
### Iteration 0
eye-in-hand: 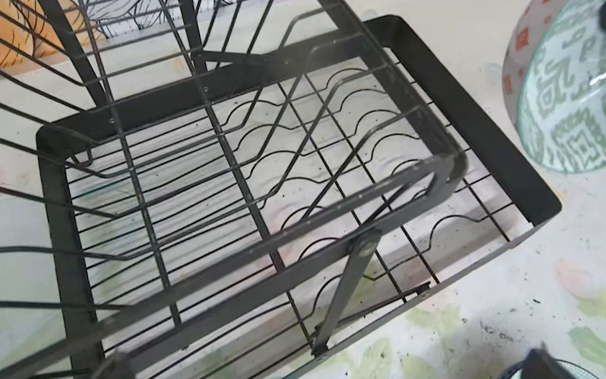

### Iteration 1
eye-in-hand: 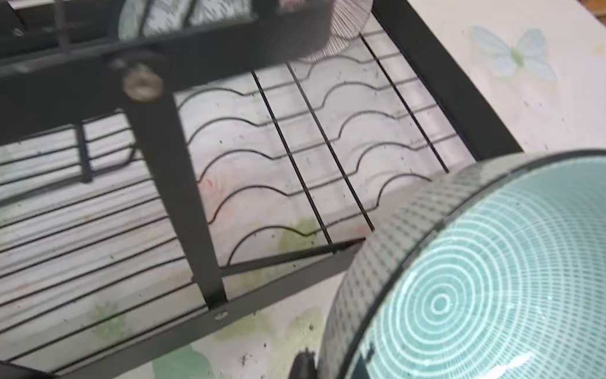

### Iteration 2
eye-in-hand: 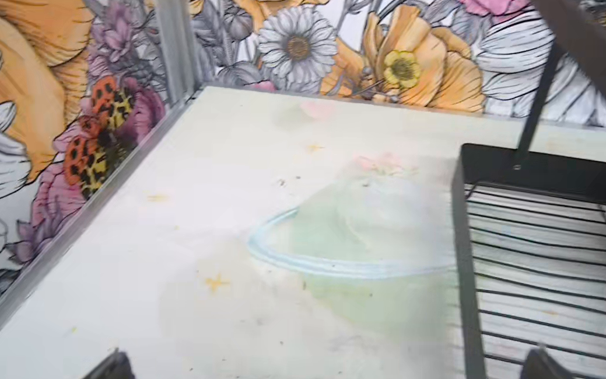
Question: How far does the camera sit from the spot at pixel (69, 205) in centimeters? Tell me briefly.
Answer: Somewhere near 48.2 cm.

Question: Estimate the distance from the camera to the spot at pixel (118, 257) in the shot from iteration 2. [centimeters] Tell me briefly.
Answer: Somewhere near 38.9 cm.

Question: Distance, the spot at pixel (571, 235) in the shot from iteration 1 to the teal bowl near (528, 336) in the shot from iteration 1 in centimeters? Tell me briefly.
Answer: roughly 3.7 cm

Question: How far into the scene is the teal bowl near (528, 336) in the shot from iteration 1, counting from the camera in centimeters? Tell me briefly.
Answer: Approximately 13.3 cm.

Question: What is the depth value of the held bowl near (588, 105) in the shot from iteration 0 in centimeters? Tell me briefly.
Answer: Maybe 21.6 cm.

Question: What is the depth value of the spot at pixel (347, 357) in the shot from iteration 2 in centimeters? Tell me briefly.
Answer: 31.6 cm, roughly.

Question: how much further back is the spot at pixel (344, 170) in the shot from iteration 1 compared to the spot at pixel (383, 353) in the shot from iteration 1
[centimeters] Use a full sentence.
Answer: The spot at pixel (344, 170) in the shot from iteration 1 is 22.9 cm farther back.

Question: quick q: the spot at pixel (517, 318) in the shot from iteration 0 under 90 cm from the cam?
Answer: Yes

